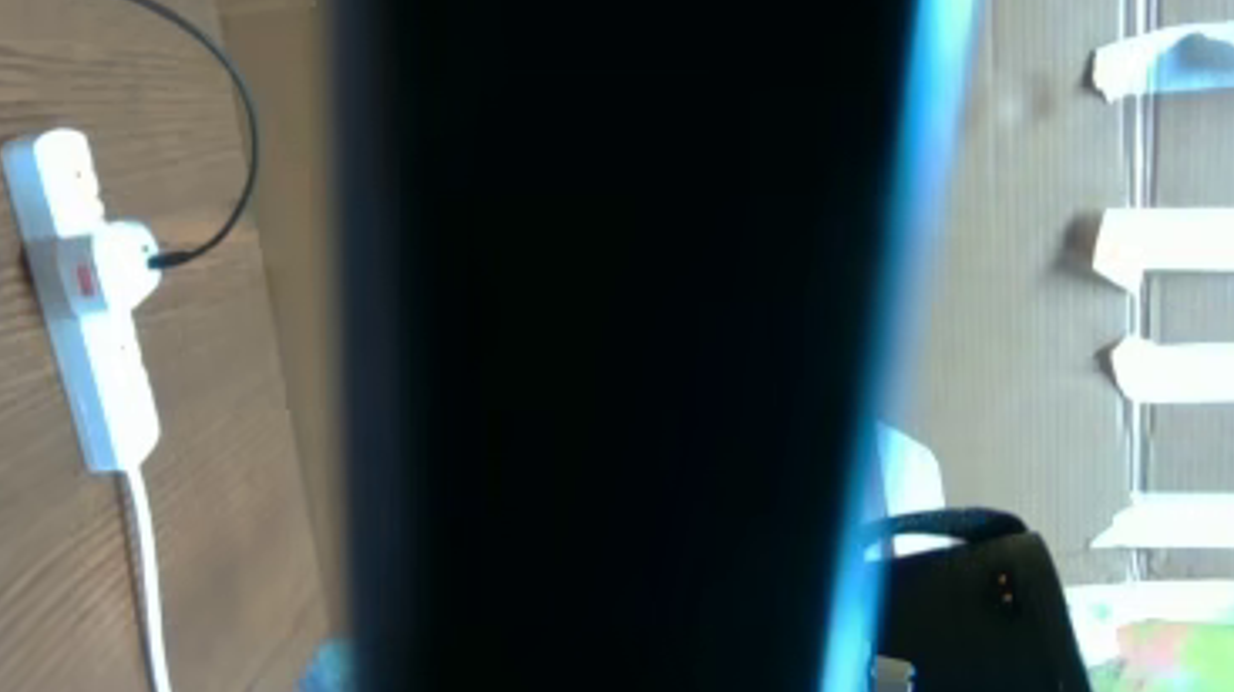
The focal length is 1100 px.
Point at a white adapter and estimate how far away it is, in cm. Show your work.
Location: (92, 273)
Edge pixels: (58, 128), (147, 452)
Span in the image = √((147 − 58)² + (452 − 128)²) = 336 px
Real span ≈ 20.4 cm
Distance = focal length × real span / span in the image = 1100 × 20.4 / 336 = 66.8 cm
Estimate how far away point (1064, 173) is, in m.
0.868
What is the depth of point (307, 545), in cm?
101.5
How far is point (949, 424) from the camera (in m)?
0.940
